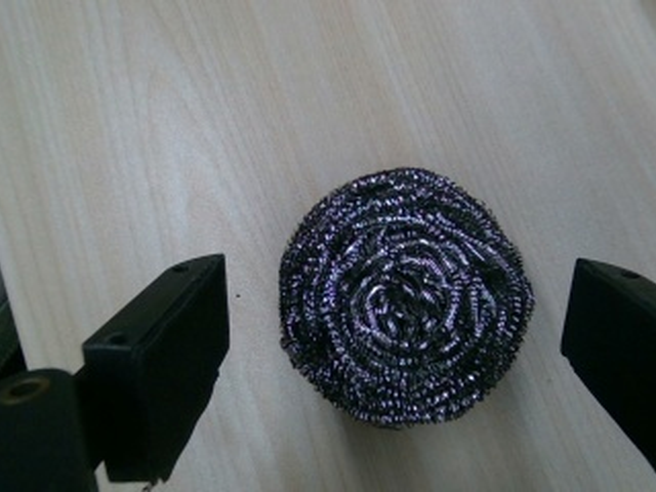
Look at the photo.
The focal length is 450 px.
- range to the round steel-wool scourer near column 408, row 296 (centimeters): 9.6
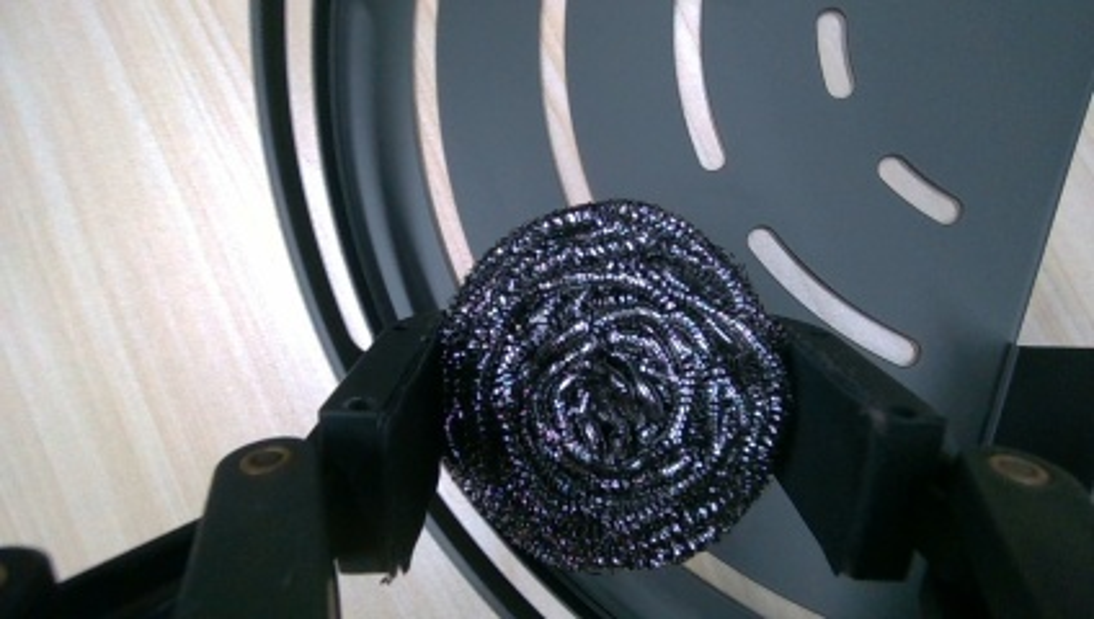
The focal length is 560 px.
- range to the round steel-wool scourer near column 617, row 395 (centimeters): 7.0
